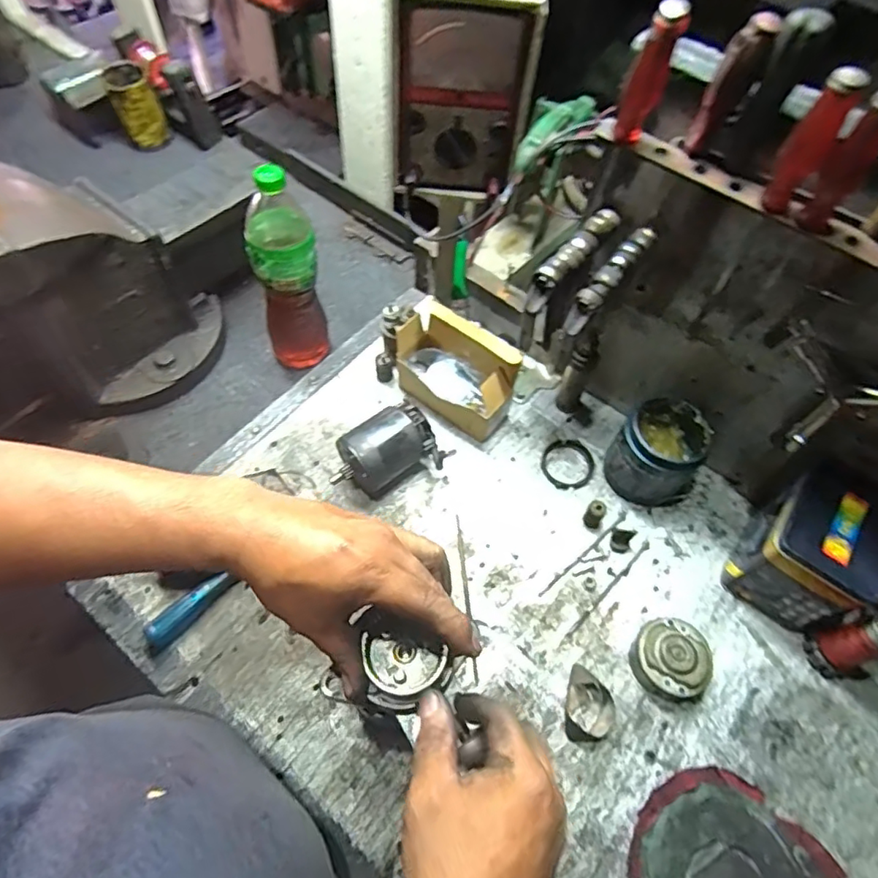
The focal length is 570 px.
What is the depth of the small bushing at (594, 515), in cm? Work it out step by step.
Edge pixels: (601, 501), (588, 529)
True size ≈ 3.5 cm
Size in pixels = √((601 − 588)² + (529 − 501)²) = 31 px
Depth = focal length × true size ÷ size in pixels = 570 × 3.5 ÷ 31 = 64.4 cm
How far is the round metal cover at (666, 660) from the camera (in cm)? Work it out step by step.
Edge pixels: (628, 659), (713, 659)
True size ≈ 8.5 cm
Size in pixels = 713 − 628 = 85 px
Depth = focal length × true size ÷ size in pixels = 570 × 8.5 ÷ 85 = 57.0 cm
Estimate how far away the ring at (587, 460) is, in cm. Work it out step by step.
Edge pixels: (540, 464), (595, 464)
True size ≈ 6.8 cm
Size in pixels = 595 − 540 = 55 px
Depth = focal length × true size ÷ size in pixels = 570 × 6.8 ÷ 55 = 70.5 cm
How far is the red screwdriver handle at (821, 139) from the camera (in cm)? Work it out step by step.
Edge pixels: (861, 68), (764, 209)
True size ≈ 11.5 cm
Size in pixels = √((861 − 764)² + (209 − 68)²) = 171 px
Depth = focal length × true size ÷ size in pixels = 570 × 11.5 ÷ 171 = 38.3 cm
